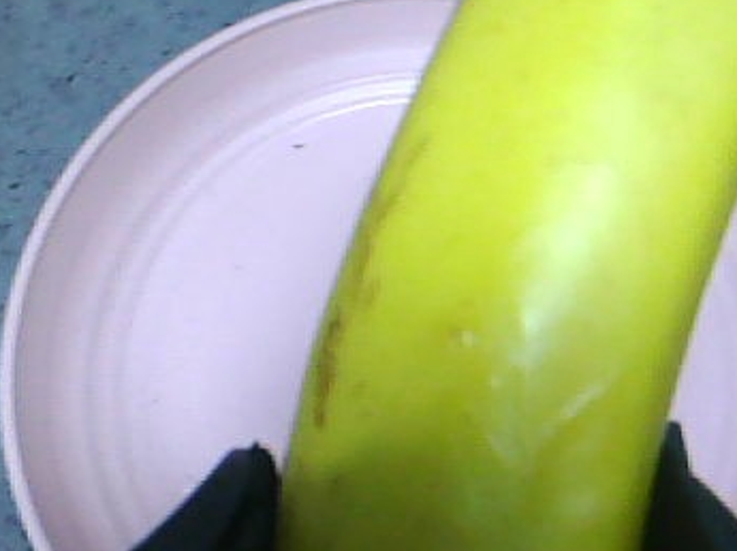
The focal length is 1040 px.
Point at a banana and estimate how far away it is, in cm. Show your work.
Location: (500, 347)
Opposite edges: (334, 292), (674, 377)
Span in the image = √((674 - 334)² + (377 - 292)²) = 350 px
Actual span ≈ 3.6 cm
Distance = focal length · actual span / span in the image = 1040 · 3.6 / 350 = 10.7 cm
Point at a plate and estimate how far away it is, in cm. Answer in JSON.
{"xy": [186, 242], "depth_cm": 27.2}
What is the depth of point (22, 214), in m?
0.28
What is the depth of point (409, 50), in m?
0.29
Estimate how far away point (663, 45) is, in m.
0.11
